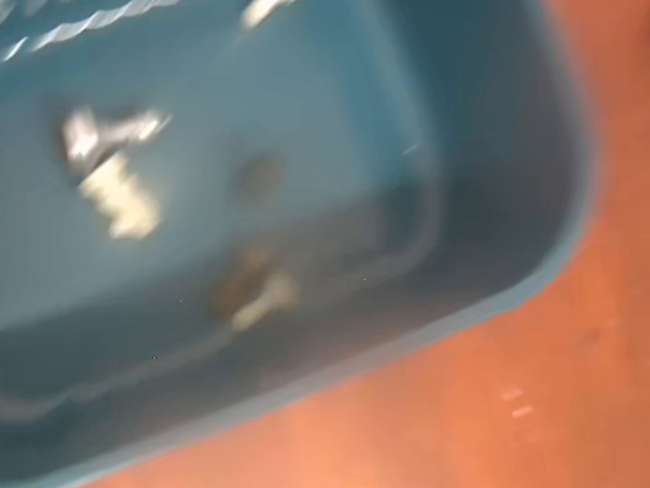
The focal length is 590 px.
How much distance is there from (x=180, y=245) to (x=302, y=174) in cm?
5.8

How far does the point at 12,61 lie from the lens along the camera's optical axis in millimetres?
217

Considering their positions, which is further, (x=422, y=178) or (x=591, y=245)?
(x=591, y=245)

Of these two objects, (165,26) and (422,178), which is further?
(422,178)

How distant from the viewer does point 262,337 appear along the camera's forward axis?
0.781 feet

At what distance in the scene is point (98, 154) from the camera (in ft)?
0.708

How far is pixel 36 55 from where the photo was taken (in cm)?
22.1

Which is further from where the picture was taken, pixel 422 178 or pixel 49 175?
pixel 422 178

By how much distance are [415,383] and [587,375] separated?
0.074m

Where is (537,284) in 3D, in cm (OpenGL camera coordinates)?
(6.0, -1.2, -21.0)

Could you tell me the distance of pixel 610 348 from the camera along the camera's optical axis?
11.76 inches

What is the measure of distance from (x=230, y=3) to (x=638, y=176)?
18.9 centimetres

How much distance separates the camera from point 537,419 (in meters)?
0.284

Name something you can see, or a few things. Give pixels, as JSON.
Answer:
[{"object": "teal storage box", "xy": [570, 169]}]

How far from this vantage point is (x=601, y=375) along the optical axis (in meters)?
0.296

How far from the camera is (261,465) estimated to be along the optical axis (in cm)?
24.4

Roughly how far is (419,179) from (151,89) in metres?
0.117

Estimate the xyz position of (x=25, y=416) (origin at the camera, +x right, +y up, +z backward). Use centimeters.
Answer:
(-11.2, -6.2, -20.2)
